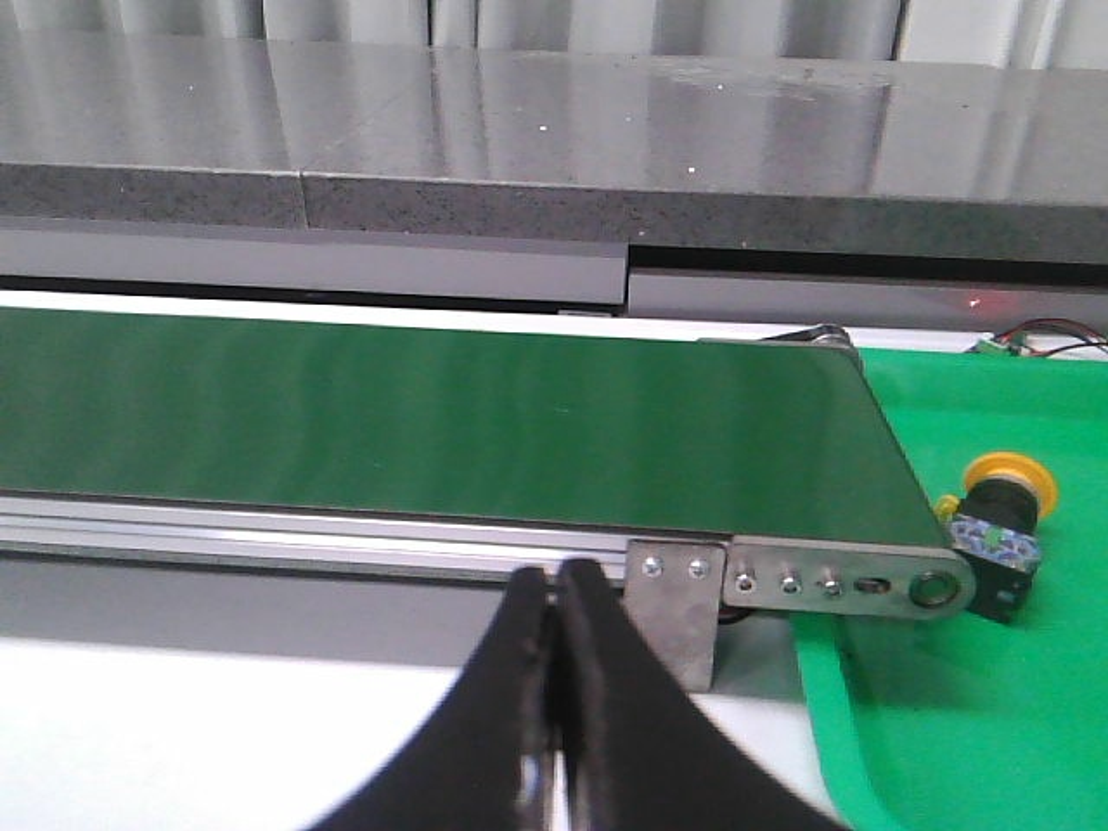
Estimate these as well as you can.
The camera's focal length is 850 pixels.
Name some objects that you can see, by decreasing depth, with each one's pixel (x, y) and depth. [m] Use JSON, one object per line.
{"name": "black and yellow motor", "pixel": [1003, 504], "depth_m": 0.366}
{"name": "green conveyor belt", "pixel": [779, 440], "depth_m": 0.343}
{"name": "green plastic tray", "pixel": [966, 721], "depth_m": 0.301}

